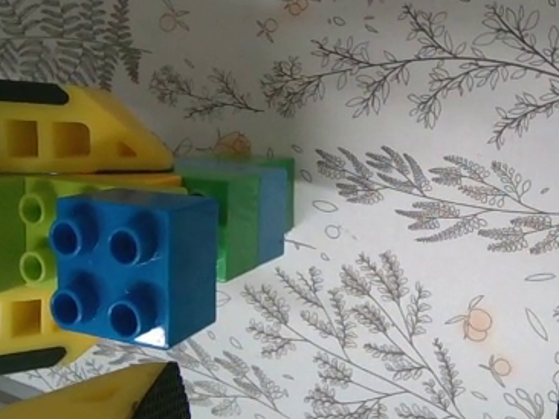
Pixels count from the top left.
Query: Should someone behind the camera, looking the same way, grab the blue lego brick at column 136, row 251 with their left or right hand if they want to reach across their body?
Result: Right
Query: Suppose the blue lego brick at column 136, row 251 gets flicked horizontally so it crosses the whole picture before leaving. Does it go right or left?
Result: Right
